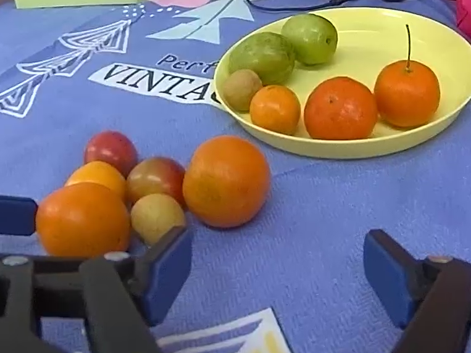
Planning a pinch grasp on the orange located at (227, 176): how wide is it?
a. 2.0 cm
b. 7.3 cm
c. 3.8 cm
c
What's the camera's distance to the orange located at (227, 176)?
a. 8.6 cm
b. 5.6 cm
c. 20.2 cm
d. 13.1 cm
c
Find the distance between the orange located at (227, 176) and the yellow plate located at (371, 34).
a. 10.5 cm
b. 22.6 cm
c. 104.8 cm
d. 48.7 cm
b
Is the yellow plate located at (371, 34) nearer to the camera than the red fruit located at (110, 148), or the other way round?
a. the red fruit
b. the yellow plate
a
